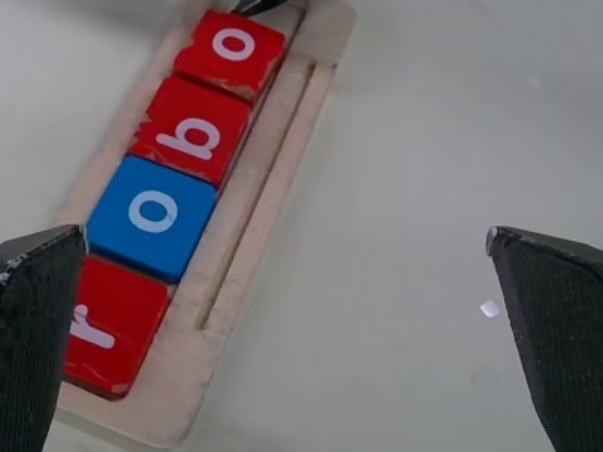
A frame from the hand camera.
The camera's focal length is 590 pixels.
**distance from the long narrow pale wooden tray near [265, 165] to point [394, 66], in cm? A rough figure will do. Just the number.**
6

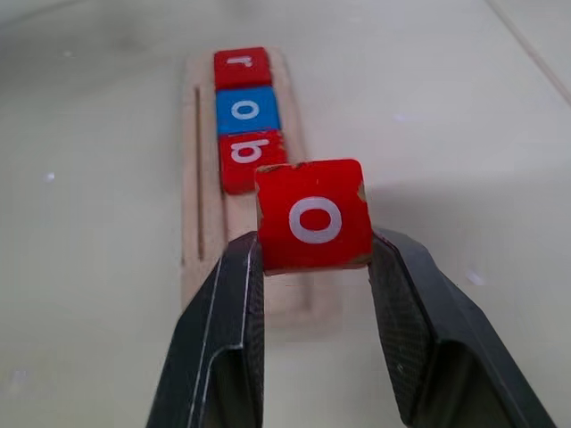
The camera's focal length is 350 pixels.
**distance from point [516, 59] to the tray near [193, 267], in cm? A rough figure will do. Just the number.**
22

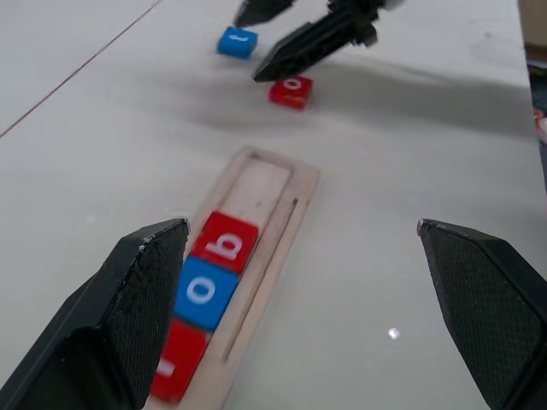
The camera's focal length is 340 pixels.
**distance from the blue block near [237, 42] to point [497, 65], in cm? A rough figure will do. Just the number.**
25

